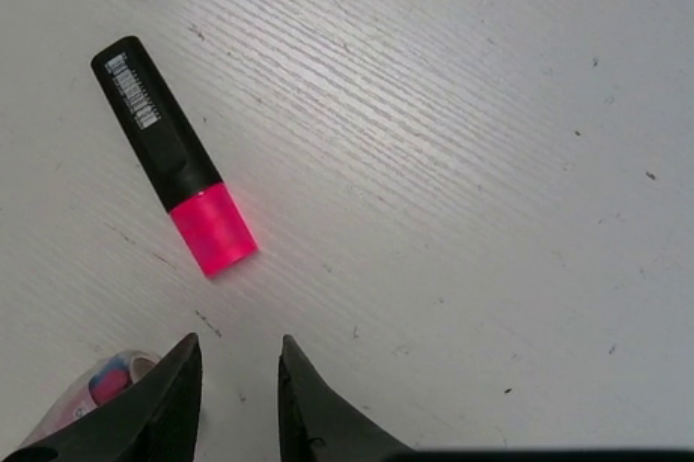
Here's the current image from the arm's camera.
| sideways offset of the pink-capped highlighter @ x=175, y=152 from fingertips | 3.1 centimeters left |
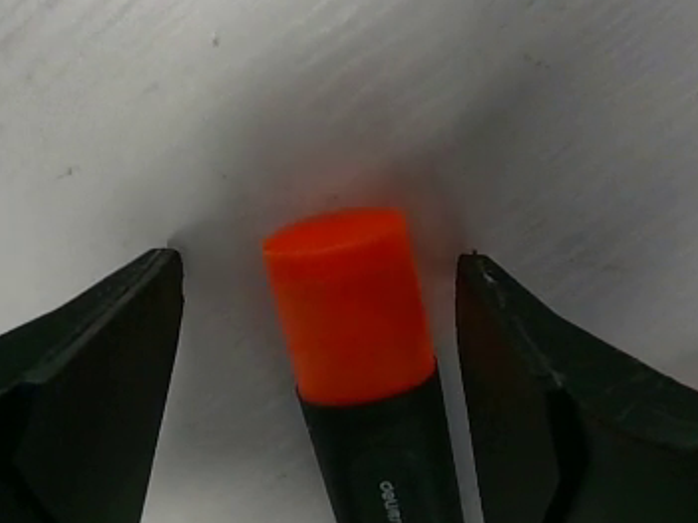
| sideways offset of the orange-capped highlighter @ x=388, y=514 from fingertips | 1.5 centimeters right |
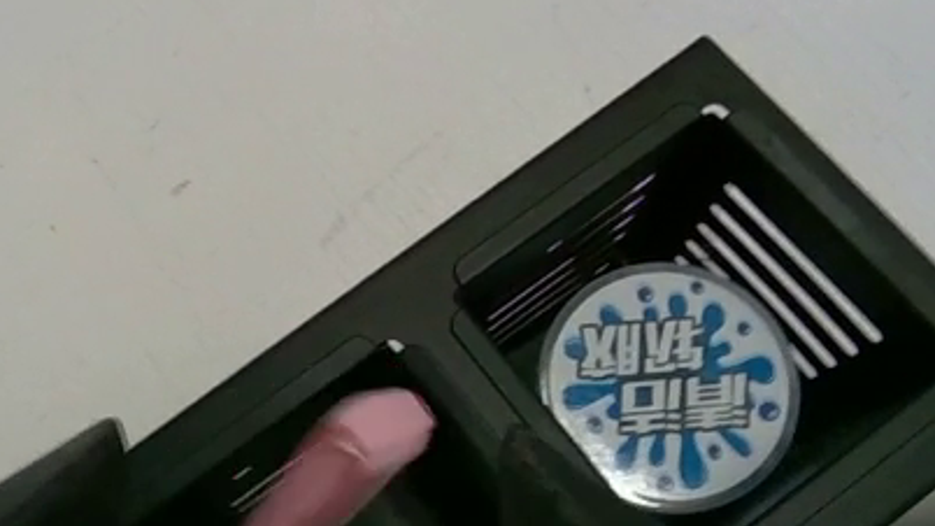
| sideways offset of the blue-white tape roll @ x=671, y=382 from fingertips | 8.5 centimeters right |
